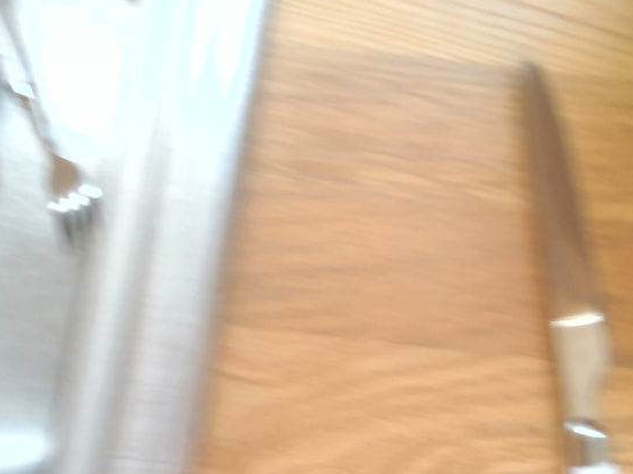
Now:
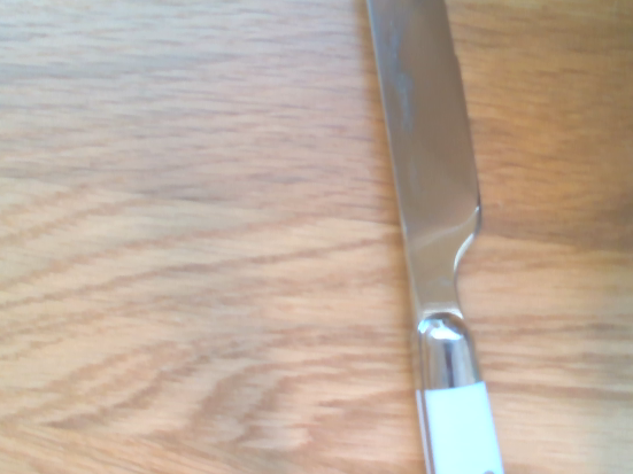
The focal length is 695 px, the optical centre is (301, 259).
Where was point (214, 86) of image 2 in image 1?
[434, 272]
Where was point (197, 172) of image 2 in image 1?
[423, 327]
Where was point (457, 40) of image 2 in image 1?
[591, 242]
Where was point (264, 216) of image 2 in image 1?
[466, 355]
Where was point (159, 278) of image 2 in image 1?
[399, 394]
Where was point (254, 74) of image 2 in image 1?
[460, 264]
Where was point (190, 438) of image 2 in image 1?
out of view
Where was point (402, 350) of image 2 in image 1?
[555, 441]
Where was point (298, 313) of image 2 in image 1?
[488, 417]
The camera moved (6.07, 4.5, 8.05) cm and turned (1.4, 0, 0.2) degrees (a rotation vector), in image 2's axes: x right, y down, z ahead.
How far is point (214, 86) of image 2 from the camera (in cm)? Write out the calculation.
Same point in image 1: (434, 272)
Lens distortion: small
Without the rotation = (434, 272) rotated by (-1.4, 0, -0.2) degrees = (434, 289)
Disparity in x = 434 − 214 = 220 px
Pixels from centre = 434 − 301 = 133 px
Depth = (focal length × move right − pixels from centre × move ahead) ÷ disparity = (695 × 6.07 − 133 × 8.05) ÷ 220 = (4218.65 − 1070.65) ÷ 220 = 3148 ÷ 220 = 14.3 cm
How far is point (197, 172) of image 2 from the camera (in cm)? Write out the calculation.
Same point in image 1: (423, 327)
Lens distortion: small
Without the rotation = (423, 327) rotated by (-1.4, 0, -0.2) degrees = (424, 344)
Disparity in x = 424 − 197 = 227 px
Pixels from centre = 424 − 301 = 123 px
Depth = (focal length × move right − pixels from centre × move ahead) ÷ disparity = (695 × 6.07 − 123 × 8.05) ÷ 227 = (4218.65 − 990.15) ÷ 227 = 3228.5 ÷ 227 = 14.2 cm
